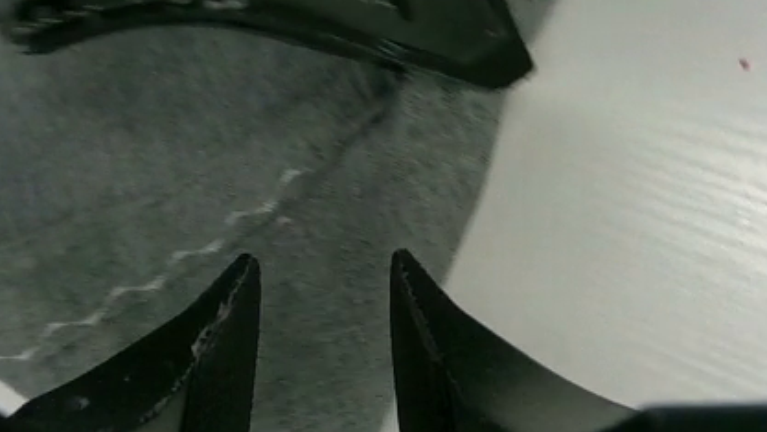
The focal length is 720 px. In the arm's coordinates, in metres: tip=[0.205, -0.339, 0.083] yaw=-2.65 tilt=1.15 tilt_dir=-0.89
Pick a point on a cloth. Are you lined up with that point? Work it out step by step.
Cloth: at (81, 184)
Going straight down, the gripper lands at: (410, 292)
Offset right in the image ≈ -0.120 m
Offset up in the image ≈ 0.043 m
Image right, in the arm's axes = (cos(yaw), sin(yaw)) = (cos(-2.65), sin(-2.65)) = (-0.882, -0.472)
Image up, in the arm's axes = (-sin(yaw), cos(yaw)) = (0.472, -0.882)
Move = offset right × image right + offset up × image up = -0.120 × (-0.882, -0.472) + 0.043 × (0.472, -0.882) = (0.126, 0.019) m
New position = tip + move = (0.205, -0.339) + (0.126, 0.019) = (0.331, -0.320) m
Length of the move = √(0.126² + 0.019²) = 0.127 m
Lined up (within 0.02 m)? 0.127 ≥ 0.02, so no
